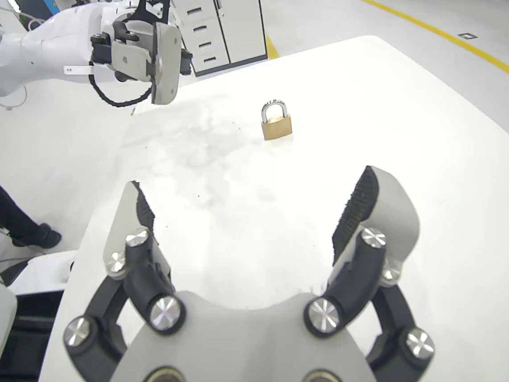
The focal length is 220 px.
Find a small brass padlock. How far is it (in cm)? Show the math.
Position in the image: (276, 127)
Endpoints: (261, 121), (289, 116)
Span in pixels = √((289 - 261)² + (121 - 116)²) = 28 px
True span ≈ 4.2 cm
Depth = focal length × true span / span in pixels = 220 × 4.2 / 28 = 33.0 cm
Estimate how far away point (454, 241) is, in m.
0.183
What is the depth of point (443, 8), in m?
2.082
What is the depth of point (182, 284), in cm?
22.3
